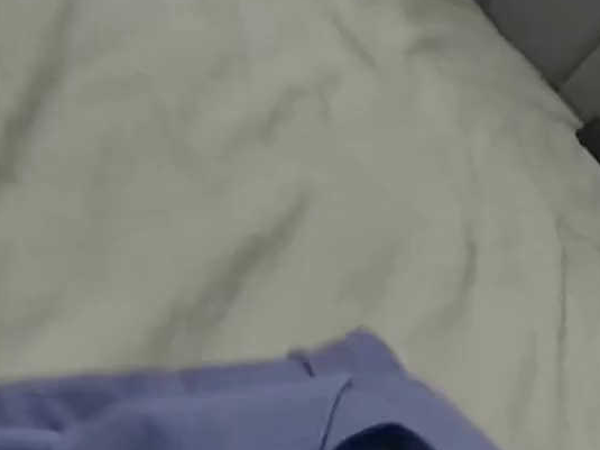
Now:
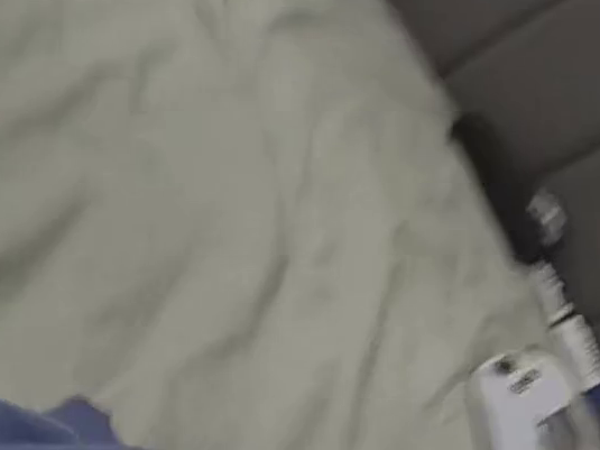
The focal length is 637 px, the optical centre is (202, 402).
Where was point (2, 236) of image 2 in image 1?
[253, 220]
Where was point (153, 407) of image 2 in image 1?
[402, 361]
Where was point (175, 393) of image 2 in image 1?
[415, 350]
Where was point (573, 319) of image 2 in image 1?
out of view
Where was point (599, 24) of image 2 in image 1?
out of view
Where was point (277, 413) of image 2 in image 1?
[499, 371]
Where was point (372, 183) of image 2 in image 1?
[526, 181]
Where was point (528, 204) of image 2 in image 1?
out of view
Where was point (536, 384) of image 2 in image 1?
out of view
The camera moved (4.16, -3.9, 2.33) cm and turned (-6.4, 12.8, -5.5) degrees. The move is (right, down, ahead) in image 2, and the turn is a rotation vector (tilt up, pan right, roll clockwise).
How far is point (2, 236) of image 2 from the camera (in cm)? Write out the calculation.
Same point in image 1: (253, 220)
Lens distortion: too large to triangulate
Depth by eye: about 19.8 cm
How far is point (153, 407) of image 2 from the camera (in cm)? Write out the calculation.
Same point in image 1: (402, 361)
Lens distortion: too large to triangulate
Depth by eye: about 21.6 cm
